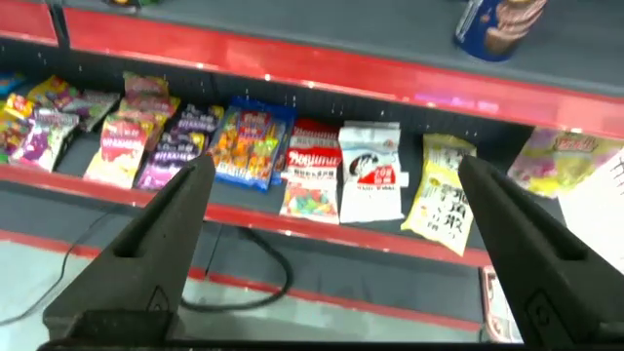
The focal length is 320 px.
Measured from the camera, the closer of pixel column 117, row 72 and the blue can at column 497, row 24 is the blue can at column 497, row 24.
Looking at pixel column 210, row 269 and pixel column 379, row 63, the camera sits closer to pixel column 379, row 63.
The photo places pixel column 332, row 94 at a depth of 0.771 m.
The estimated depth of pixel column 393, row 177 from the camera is 0.706 m.
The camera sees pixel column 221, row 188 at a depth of 0.704 m.
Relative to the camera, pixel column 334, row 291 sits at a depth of 0.998 m.
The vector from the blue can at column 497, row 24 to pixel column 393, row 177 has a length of 0.428 m.
